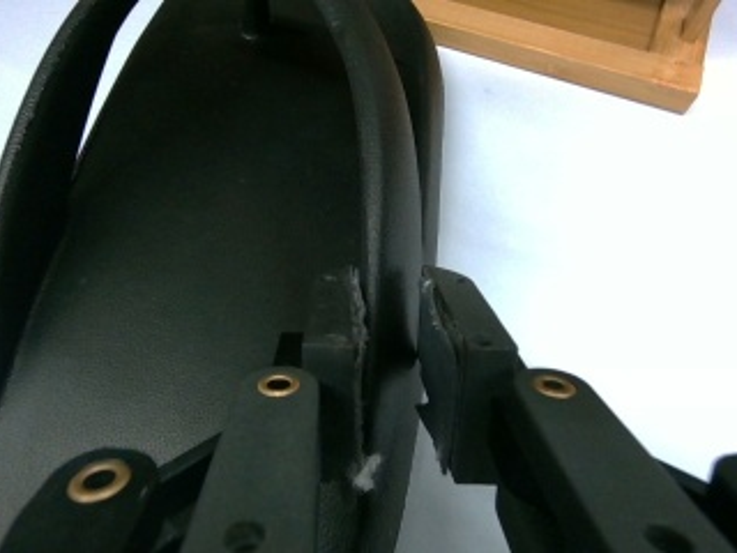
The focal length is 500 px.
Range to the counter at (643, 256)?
6.3 in

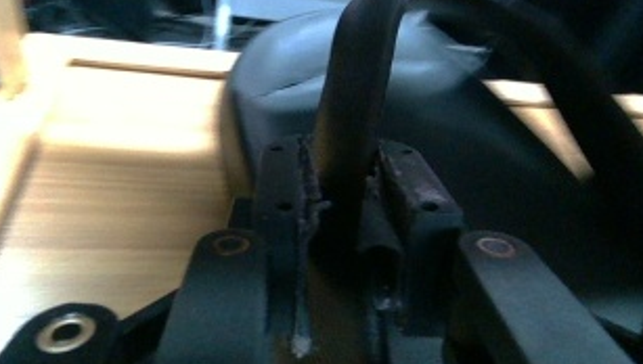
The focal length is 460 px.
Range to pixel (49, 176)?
5.7 in

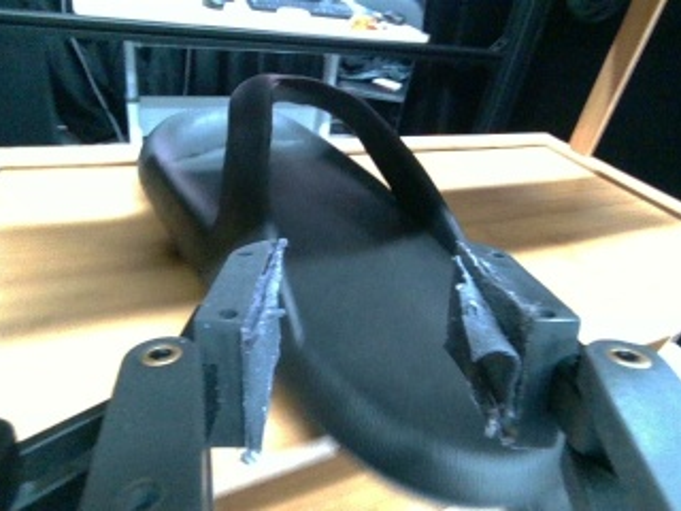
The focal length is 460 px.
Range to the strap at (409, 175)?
8.7 in

